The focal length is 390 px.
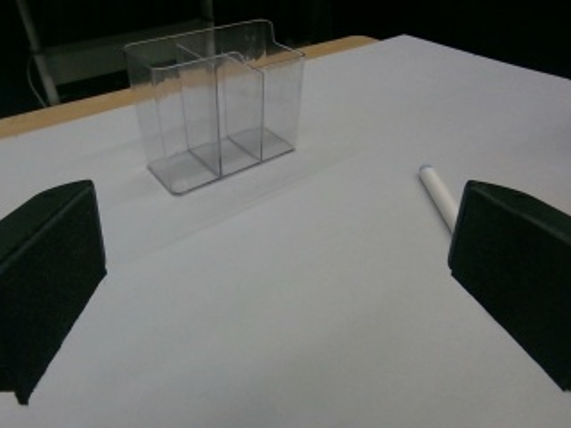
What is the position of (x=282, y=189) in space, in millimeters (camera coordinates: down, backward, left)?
(-20, -319, 3)

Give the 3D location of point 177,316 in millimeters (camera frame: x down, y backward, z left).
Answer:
(59, -219, 62)

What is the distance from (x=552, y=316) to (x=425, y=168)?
274 mm

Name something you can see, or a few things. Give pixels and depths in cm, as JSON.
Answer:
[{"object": "organizer", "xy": [218, 100], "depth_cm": 27.2}]

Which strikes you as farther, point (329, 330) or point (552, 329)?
point (329, 330)

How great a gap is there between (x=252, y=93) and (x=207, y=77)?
0.042m

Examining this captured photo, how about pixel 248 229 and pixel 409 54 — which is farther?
pixel 409 54

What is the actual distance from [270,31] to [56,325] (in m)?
0.321

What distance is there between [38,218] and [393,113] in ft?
1.389

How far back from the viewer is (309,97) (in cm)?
47.2

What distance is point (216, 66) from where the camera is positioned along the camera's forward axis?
10.31 inches

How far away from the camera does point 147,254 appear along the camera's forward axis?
0.256 m

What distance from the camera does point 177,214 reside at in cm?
29.0

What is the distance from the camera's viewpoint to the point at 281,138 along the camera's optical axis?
0.345 metres

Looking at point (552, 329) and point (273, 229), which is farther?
point (273, 229)

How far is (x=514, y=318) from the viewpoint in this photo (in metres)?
0.077

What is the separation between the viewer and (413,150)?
37.8cm

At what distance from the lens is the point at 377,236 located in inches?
11.03
